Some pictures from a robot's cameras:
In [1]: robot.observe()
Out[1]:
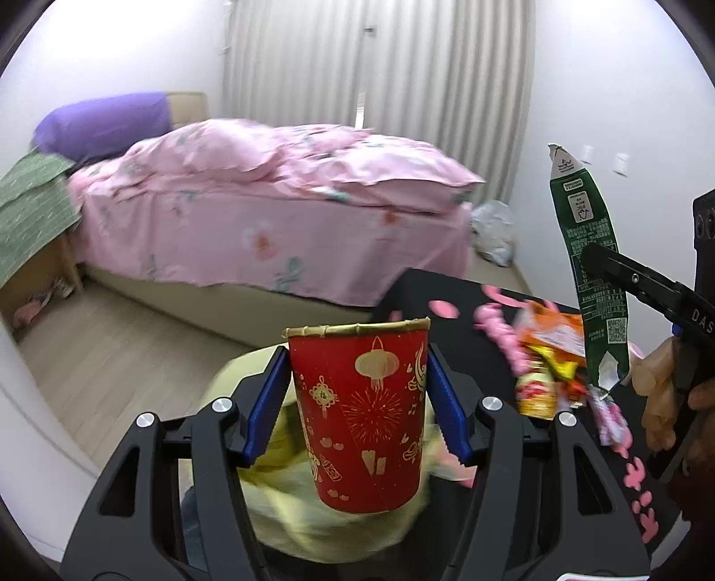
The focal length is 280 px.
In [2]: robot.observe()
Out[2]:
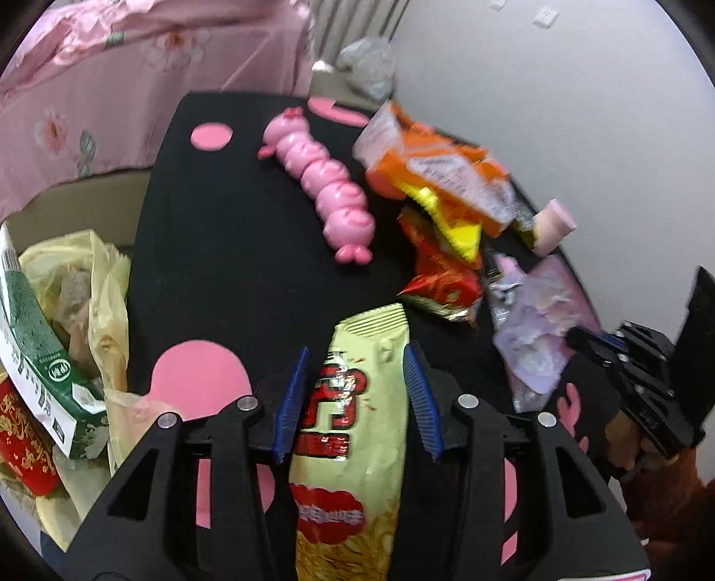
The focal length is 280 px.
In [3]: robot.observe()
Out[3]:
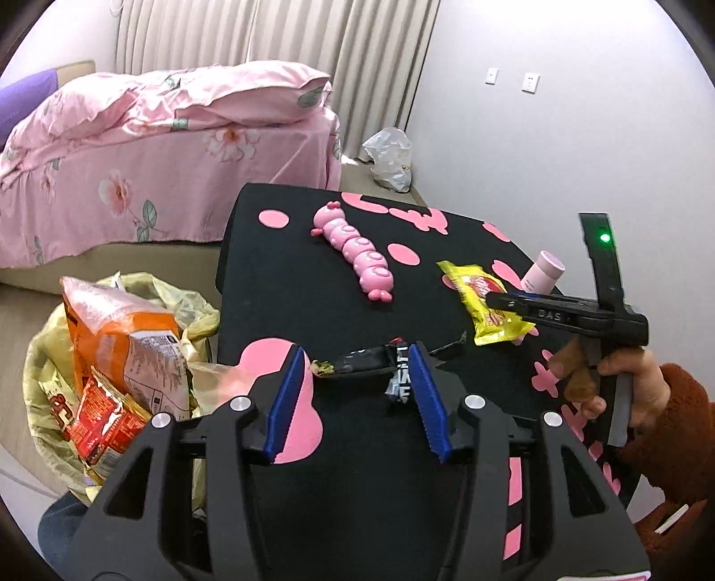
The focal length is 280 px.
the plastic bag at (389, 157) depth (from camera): 1710 millimetres.
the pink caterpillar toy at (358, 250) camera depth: 278 millimetres.
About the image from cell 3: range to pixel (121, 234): 497 millimetres.
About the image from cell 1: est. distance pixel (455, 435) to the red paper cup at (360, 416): 35 millimetres.
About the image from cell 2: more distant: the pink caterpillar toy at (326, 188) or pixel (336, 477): The pink caterpillar toy at (326, 188).
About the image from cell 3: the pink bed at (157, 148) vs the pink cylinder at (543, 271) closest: The pink cylinder.
